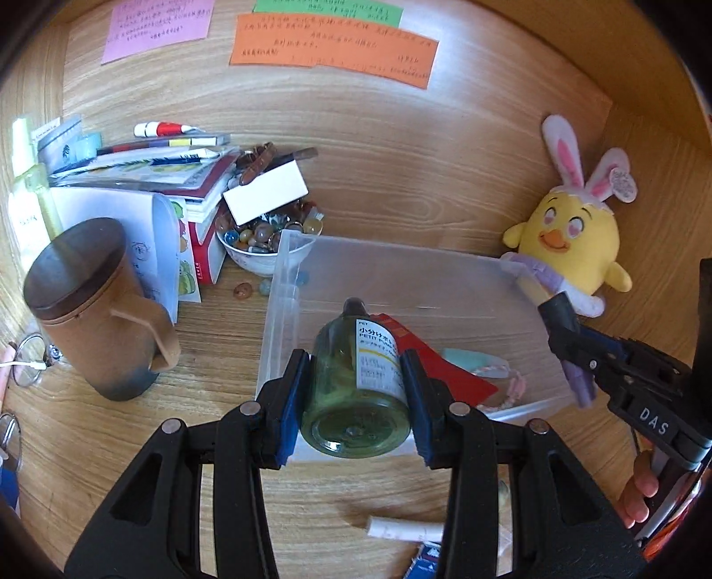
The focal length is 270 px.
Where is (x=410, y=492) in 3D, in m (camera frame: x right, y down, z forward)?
(0.039, 0.144, 0.150)

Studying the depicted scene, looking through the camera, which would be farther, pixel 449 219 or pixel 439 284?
pixel 449 219

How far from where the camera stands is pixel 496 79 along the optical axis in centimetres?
22.0

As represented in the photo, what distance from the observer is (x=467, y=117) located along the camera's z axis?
0.258m

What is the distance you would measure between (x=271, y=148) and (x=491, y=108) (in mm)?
260

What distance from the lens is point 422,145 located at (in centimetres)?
28.1

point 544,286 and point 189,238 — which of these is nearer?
point 189,238

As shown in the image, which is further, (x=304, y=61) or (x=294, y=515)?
(x=304, y=61)

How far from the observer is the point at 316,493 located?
14.2cm

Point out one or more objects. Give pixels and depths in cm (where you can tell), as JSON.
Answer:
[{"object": "clear plastic bin", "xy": [285, 312]}, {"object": "brown lidded mug", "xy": [98, 312]}, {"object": "green spray bottle", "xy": [356, 392], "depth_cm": 8.3}]

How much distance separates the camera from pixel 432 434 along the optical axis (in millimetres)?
69

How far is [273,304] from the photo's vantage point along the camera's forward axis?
15.5 cm

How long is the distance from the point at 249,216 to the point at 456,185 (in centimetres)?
25.4

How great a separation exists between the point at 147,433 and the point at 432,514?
216mm

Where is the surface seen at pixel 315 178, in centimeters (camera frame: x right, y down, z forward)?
(-4.6, -12.5, 29.4)

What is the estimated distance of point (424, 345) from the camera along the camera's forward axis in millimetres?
223

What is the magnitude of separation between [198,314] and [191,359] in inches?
2.00

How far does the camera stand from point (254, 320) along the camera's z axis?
0.239m
